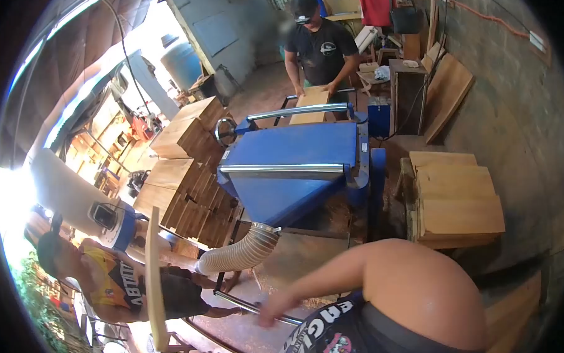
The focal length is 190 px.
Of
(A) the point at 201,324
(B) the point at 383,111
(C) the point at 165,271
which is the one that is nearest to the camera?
(B) the point at 383,111

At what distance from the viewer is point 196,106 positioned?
1.142 metres

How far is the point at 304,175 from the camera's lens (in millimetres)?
671

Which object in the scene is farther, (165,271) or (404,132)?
(404,132)

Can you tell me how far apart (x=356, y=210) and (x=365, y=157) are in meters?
0.239

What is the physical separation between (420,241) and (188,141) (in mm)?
1345

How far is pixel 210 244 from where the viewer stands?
1.075 meters

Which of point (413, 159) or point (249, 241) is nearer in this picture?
point (249, 241)

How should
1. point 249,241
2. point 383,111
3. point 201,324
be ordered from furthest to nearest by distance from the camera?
point 201,324, point 383,111, point 249,241

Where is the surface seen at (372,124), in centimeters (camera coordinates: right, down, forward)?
(41.9, -24.5, 79.4)

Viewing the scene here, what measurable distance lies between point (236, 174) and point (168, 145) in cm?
55.8

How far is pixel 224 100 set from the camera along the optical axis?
3.035 metres

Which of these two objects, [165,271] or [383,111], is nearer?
[383,111]

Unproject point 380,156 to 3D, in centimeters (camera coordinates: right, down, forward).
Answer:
(40.2, -8.3, 70.7)

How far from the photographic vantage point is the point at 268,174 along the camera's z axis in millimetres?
742

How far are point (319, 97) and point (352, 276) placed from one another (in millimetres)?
1172

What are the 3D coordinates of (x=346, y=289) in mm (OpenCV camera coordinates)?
(145, 258, 364)

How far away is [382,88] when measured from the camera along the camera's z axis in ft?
7.094

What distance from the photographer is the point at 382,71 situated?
1.904m

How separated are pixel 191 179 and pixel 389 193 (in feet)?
4.840

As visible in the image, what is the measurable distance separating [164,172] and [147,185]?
0.631 feet

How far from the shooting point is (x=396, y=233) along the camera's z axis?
131.5cm

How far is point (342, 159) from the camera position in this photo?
663mm
